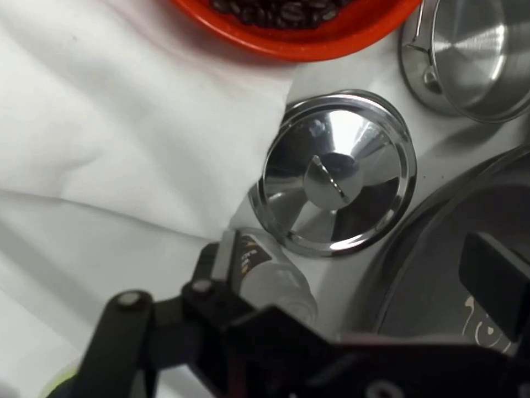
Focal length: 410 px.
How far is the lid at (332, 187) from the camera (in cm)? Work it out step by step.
True size ~ 11.2 cm
Edge pixels: (302, 255), (375, 94)
Size in the image = sqrt((375 - 302)**2 + (255 - 94)**2) = 177 px
Depth = focal length * true size / size in the image = 410 * 11.2 / 177 = 25.9 cm
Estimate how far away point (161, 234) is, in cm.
22.7
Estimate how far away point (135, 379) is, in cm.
8.3
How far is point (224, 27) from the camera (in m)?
0.165
